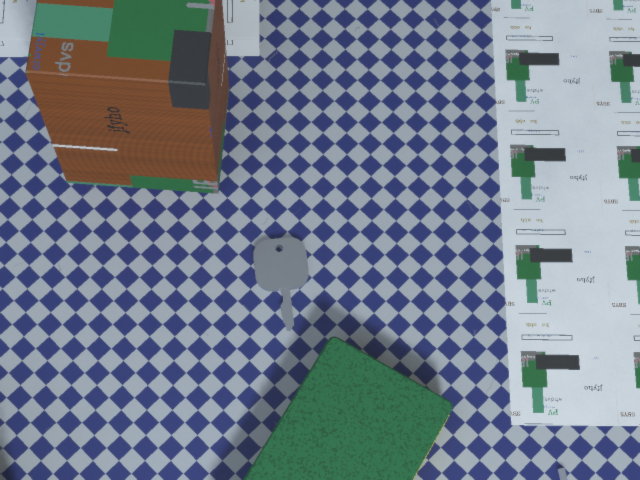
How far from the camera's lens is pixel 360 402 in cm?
66.1

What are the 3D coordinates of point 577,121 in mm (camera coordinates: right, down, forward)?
(140, -65, 747)

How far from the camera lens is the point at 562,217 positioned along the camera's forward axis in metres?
0.727

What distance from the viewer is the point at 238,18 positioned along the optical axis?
74.3cm

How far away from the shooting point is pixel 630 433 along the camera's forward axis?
0.687 meters

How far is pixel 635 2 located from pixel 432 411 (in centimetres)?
27.5

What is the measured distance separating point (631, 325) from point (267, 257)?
19.1 cm

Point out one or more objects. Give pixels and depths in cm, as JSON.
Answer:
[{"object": "key", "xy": [281, 270], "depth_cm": 70.8}]

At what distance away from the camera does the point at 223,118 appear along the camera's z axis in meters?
0.723

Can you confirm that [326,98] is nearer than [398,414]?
No

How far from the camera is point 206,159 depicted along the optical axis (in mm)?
684

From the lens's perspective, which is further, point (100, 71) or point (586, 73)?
point (586, 73)

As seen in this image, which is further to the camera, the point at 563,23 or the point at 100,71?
the point at 563,23

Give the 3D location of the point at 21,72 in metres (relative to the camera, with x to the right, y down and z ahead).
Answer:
(-0.163, -0.092, 0.749)

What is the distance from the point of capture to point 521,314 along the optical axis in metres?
0.707

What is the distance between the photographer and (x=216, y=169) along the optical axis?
0.700 m

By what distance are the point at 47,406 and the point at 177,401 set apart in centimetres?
6.5

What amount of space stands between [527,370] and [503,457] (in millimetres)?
47
